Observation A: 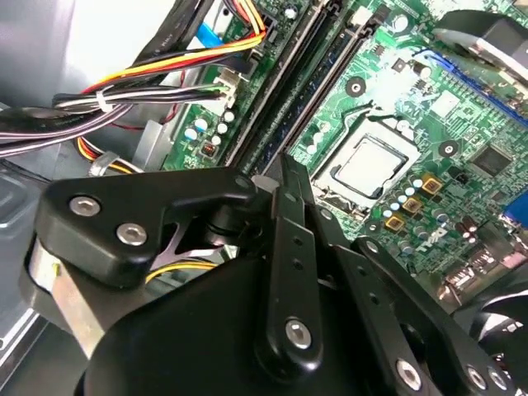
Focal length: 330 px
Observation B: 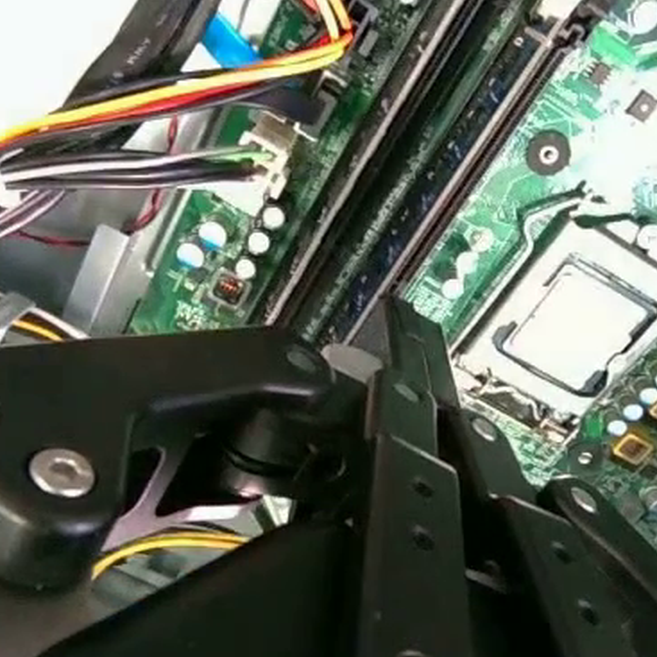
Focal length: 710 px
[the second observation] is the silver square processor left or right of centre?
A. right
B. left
A. right
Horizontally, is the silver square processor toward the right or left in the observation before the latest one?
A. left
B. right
B. right
